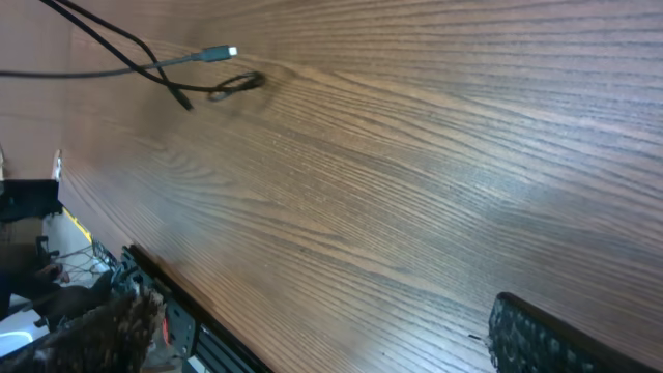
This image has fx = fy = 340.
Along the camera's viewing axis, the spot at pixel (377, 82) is 32.6cm out.
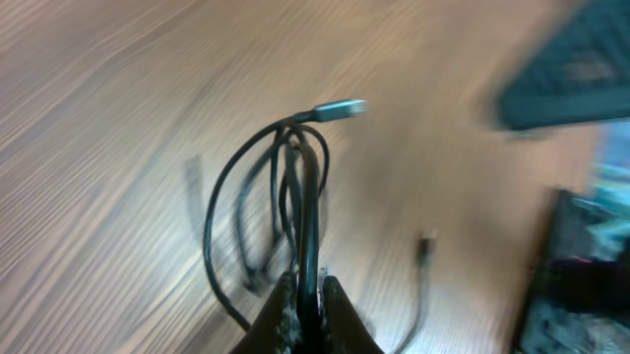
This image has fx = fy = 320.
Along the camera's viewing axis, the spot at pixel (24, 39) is 35.7cm out.
